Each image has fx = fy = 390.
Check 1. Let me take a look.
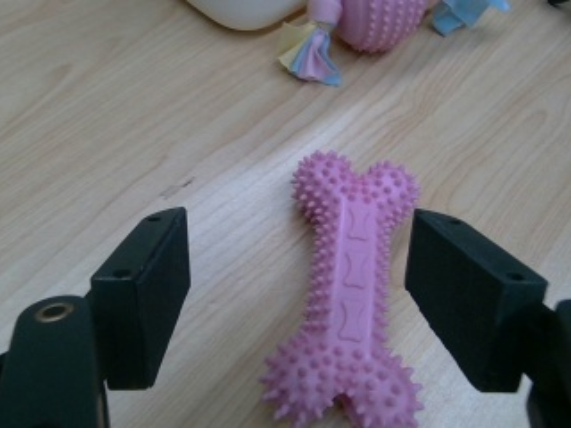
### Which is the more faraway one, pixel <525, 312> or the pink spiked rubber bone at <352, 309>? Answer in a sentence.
That's the pink spiked rubber bone at <352, 309>.

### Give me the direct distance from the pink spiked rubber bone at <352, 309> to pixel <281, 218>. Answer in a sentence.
My estimate is 2.5 inches.

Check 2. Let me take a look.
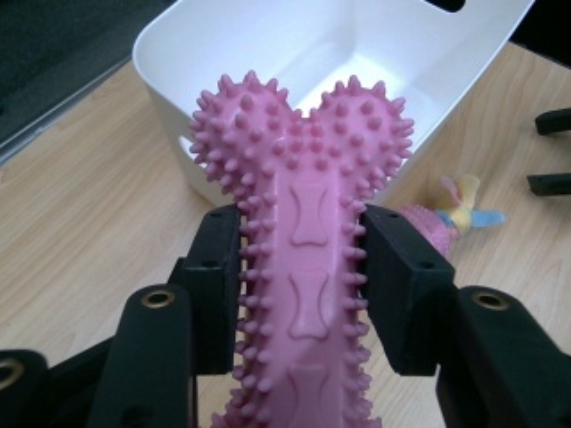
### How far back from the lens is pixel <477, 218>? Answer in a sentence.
The depth is 12.7 inches.

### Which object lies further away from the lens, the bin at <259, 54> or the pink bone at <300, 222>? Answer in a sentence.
The bin is the more distant one.

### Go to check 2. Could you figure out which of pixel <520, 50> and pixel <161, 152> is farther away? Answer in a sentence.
Pixel <520, 50> is the more distant one.

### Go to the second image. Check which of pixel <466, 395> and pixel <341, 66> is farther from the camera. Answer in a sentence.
Pixel <341, 66> is further away.

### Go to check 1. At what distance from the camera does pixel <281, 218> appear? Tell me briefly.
Somewhere near 7.6 inches.

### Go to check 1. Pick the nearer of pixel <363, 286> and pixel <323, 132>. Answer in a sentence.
Pixel <363, 286> is the nearer one.

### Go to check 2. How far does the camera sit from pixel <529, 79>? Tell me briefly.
Depth: 17.2 inches.

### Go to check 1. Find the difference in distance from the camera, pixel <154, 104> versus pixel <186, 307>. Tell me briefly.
2.0 inches more distance.

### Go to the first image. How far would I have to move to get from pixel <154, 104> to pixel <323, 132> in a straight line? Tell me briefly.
About 3.9 inches, straight-line.

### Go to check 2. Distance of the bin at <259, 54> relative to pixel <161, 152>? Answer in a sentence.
It comes to 5.2 inches.

